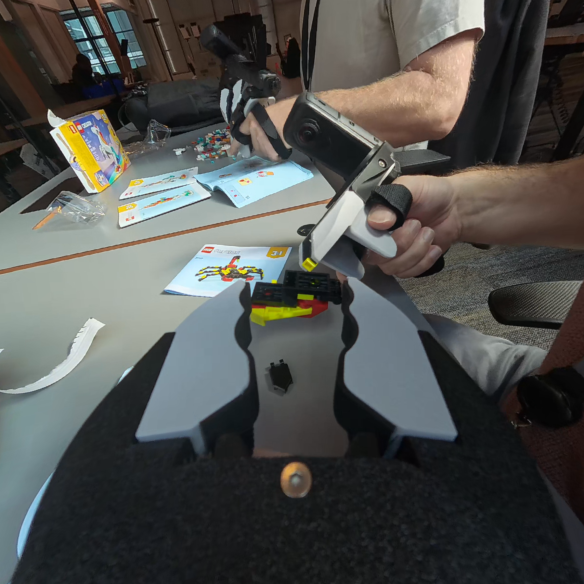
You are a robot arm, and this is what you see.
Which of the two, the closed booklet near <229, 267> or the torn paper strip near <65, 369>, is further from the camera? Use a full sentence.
Of the two, the closed booklet near <229, 267> and the torn paper strip near <65, 369>, the farther is the closed booklet.

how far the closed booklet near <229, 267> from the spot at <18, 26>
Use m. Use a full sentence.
Measured point to point, the closed booklet near <229, 267> and the spot at <18, 26> are 6.463 metres apart.

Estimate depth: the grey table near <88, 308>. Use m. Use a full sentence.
Relative to the camera, the grey table near <88, 308> sits at a depth of 0.322 metres.

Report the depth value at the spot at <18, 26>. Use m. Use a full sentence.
The distance from the camera to the spot at <18, 26> is 3.957 metres.

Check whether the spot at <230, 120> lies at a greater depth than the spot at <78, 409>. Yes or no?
Yes.

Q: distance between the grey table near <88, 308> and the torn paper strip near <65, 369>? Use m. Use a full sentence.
A string stretched from the grey table near <88, 308> to the torn paper strip near <65, 369> would measure 0.092 metres.

